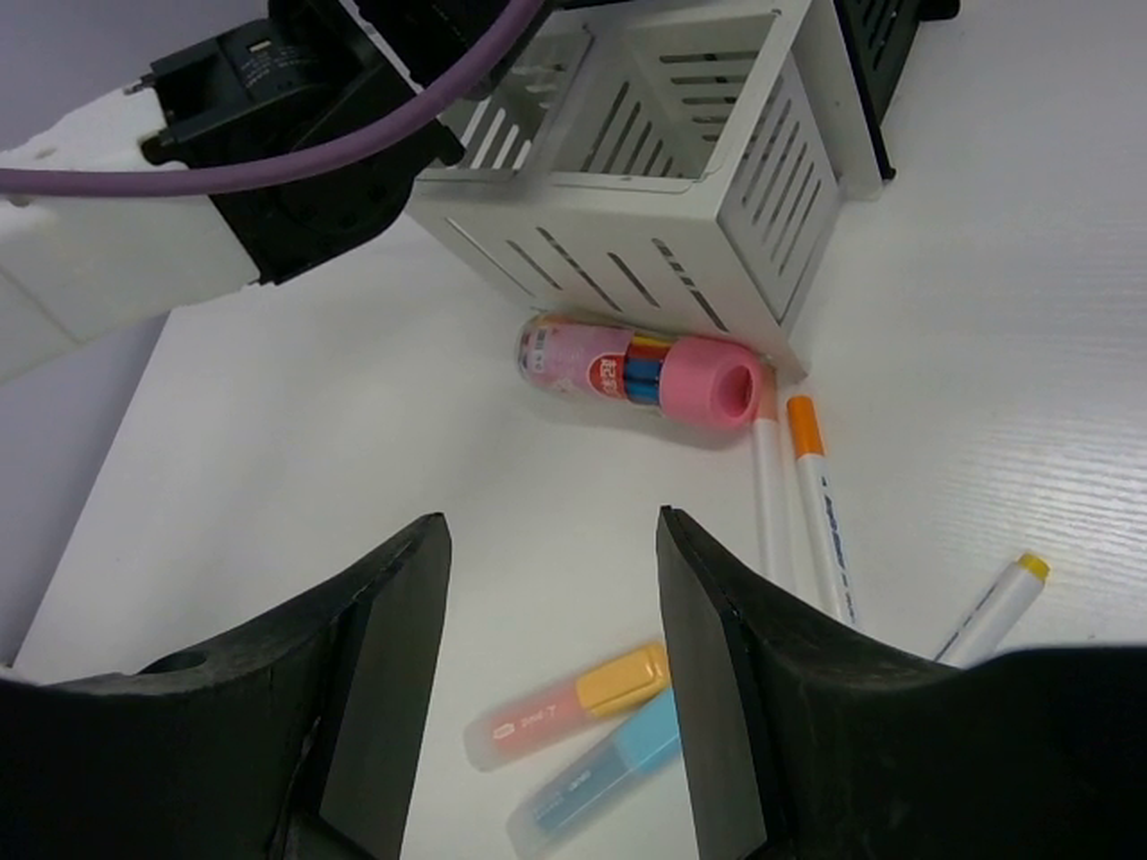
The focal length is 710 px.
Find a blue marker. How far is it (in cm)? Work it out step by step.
Position in the image: (647, 742)
Edge pixels: (583, 758), (616, 800)
Apparent size = sqrt((616 - 583)^2 + (800 - 758)^2) = 53 px
Real size: about 2.4 cm
Distance from the camera = focal length * real size / apparent size = 710 * 2.4 / 53 = 32.2 cm
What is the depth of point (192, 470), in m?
0.607
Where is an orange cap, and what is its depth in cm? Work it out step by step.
Position in the image: (802, 416)
Edge pixels: (798, 396), (809, 452)
Apparent size = sqrt((809 - 798)^2 + (452 - 396)^2) = 57 px
Real size: about 2.8 cm
Distance from the camera = focal length * real size / apparent size = 710 * 2.8 / 57 = 34.9 cm
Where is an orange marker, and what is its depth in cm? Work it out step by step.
Position in the image: (534, 721)
Edge pixels: (558, 683), (578, 729)
Apparent size = sqrt((578 - 558)^2 + (729 - 683)^2) = 50 px
Real size: about 2.4 cm
Distance from the camera = focal length * real size / apparent size = 710 * 2.4 / 50 = 34.1 cm
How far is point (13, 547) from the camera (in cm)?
66.1
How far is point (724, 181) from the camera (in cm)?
24.2
